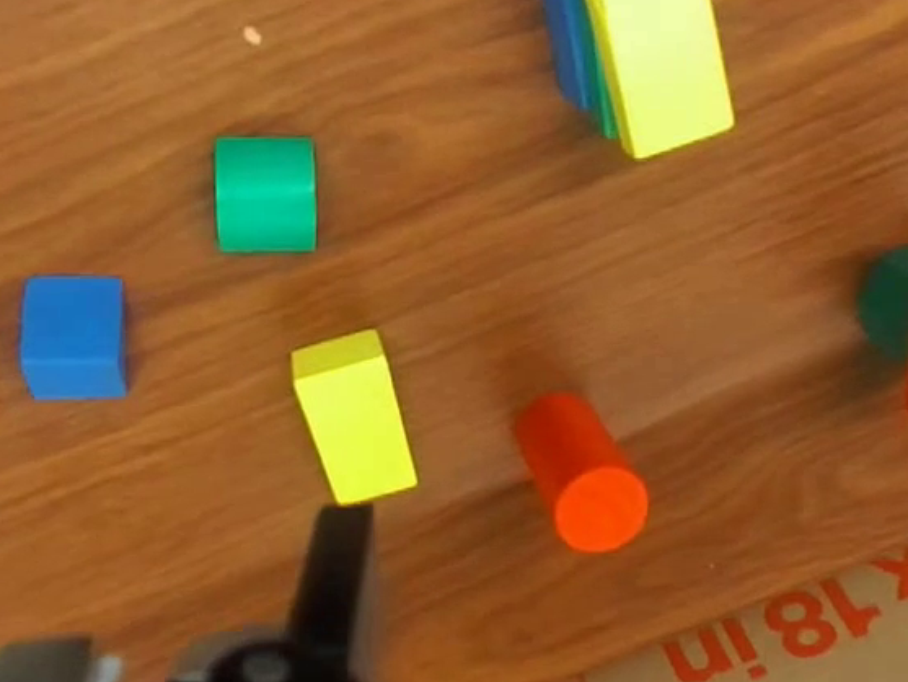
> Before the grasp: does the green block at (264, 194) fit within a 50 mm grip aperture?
Yes.
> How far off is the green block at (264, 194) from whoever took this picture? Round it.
14 in.
